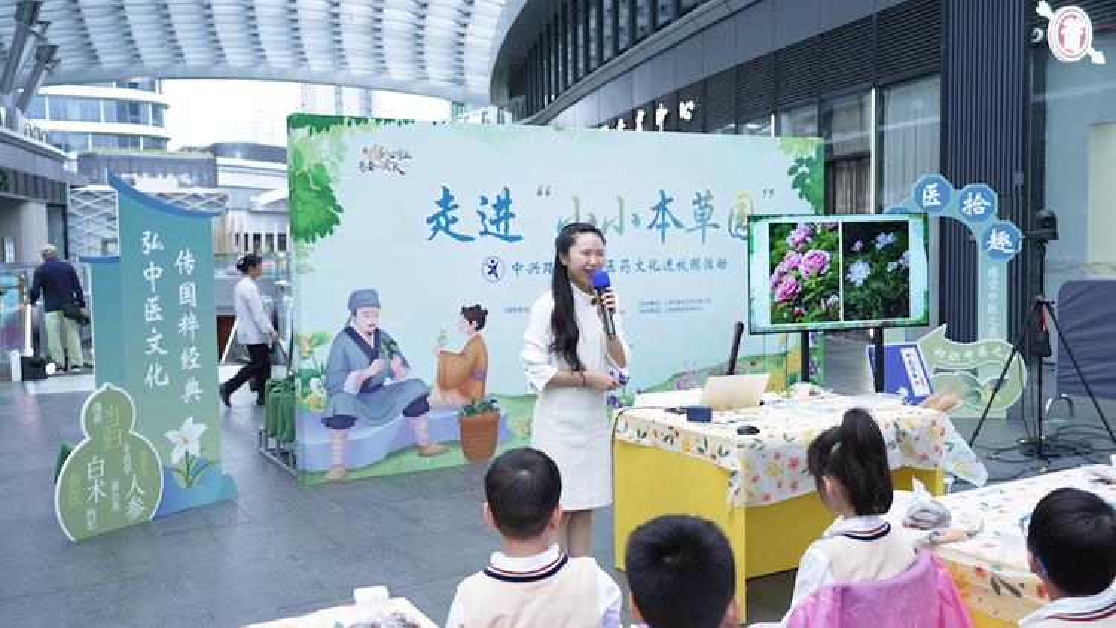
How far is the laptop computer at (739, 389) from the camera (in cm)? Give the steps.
Endpoints: (702, 393), (765, 390)
True span ~ 26.2 cm
Span in the image = sqrt((765 - 702)**2 + (393 - 390)**2) = 63 px
Focal length ~ 950 px
Distance = focal length * true span / span in the image = 950 * 26.2 / 63 = 395.1 cm
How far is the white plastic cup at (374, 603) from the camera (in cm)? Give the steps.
Endpoints: (372, 586), (372, 620)
True span ~ 7.0 cm
Span in the image = 620 - 586 = 34 px
Distance = focal length * true span / span in the image = 950 * 7.0 / 34 = 195.6 cm
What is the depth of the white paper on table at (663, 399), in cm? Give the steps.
Endpoints: (633, 402), (701, 396)
True span ~ 29.1 cm
Span in the image = sqrt((701 - 633)**2 + (402 - 396)**2) = 68 px
Distance = focal length * true span / span in the image = 950 * 29.1 / 68 = 406.5 cm
